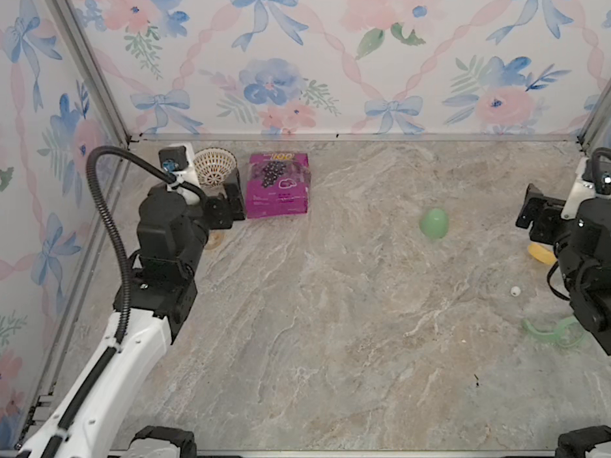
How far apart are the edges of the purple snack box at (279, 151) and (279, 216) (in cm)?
15.3
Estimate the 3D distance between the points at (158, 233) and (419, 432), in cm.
55.6
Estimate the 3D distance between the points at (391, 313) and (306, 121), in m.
0.54
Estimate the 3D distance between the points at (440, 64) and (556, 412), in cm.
73.8
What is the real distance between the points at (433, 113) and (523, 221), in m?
0.54
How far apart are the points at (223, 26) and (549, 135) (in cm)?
86.5
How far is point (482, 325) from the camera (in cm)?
93.0
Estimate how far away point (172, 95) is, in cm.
117.7
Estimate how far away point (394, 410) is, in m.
0.83
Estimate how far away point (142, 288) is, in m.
0.59
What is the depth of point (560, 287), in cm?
97.8
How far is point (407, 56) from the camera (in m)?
1.10
